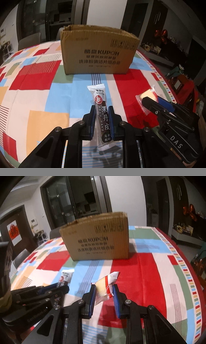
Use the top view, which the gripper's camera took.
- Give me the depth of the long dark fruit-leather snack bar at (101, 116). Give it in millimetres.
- 105 millimetres.
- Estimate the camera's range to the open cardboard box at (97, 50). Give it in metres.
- Roughly 0.203 metres.
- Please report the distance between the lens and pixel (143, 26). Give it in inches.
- 65.4 inches.
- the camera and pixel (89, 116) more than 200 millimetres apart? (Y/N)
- N
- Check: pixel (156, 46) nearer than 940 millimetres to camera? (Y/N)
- N
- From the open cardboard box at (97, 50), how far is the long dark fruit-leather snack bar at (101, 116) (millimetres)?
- That's roughly 173 millimetres.
